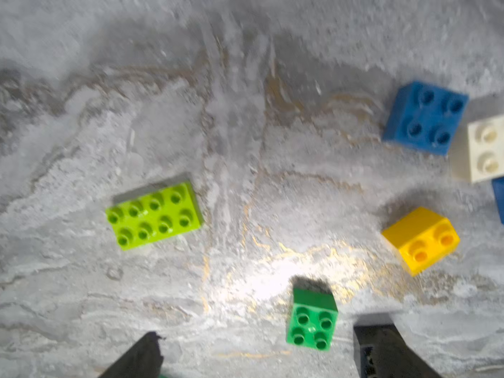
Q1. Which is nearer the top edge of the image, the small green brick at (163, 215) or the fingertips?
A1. The small green brick at (163, 215)

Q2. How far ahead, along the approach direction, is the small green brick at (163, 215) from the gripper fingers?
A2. 8.7 centimeters

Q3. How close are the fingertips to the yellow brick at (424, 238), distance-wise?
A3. 10.8 centimeters

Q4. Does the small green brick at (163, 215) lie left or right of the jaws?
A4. Left

